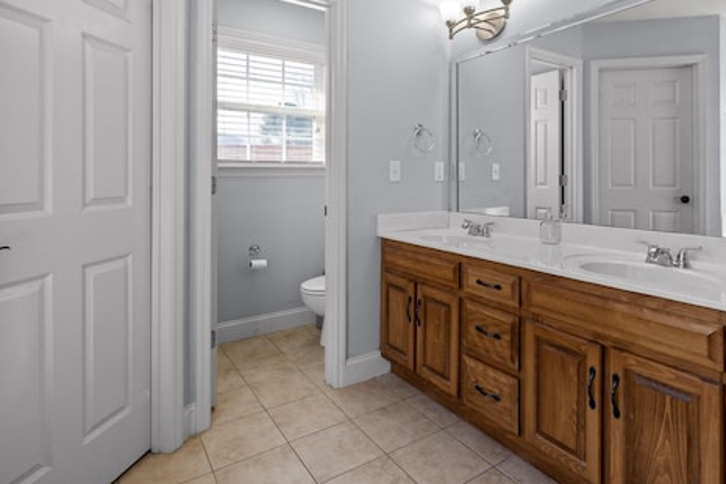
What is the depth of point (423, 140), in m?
2.660
